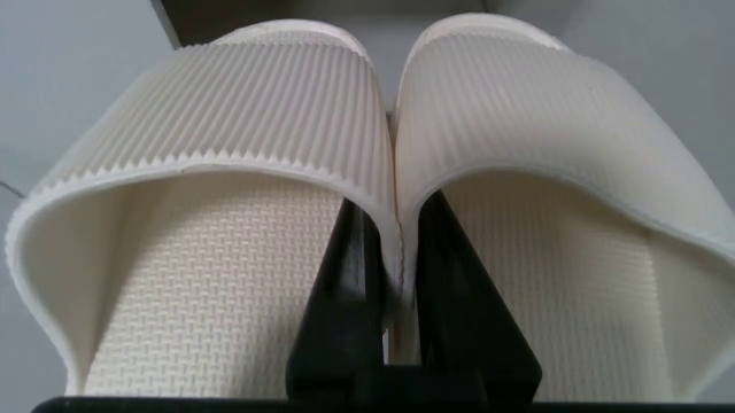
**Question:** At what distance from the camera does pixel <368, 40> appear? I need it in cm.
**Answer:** 45.0 cm

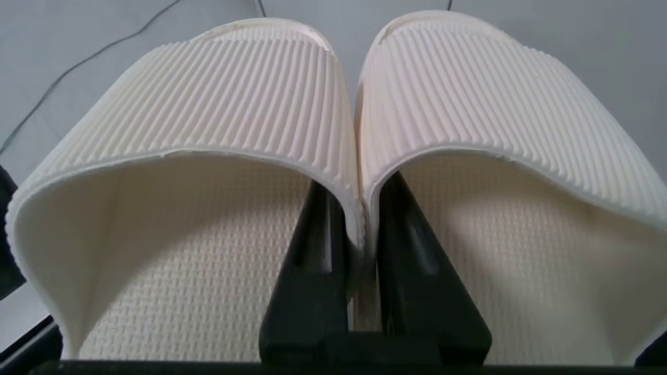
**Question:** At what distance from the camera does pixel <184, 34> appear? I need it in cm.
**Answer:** 103.9 cm

